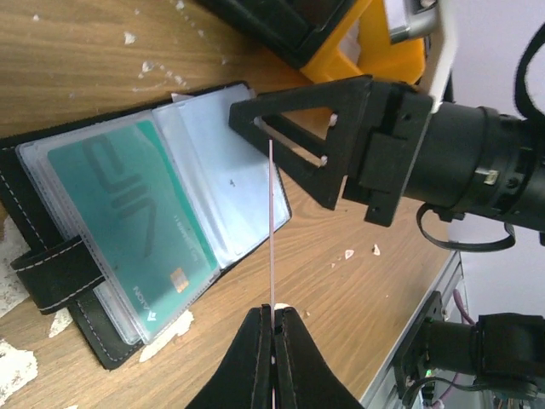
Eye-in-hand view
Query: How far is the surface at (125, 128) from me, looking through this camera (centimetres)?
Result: About 14.9 centimetres from the camera.
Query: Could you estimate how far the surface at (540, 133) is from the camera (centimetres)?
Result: Depth: 16.2 centimetres.
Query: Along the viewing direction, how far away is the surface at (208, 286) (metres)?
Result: 0.183 metres or so.
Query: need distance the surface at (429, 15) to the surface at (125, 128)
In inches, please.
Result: Roughly 5.9 inches in a straight line.
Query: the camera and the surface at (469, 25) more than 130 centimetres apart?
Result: no
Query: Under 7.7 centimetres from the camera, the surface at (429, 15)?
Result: no
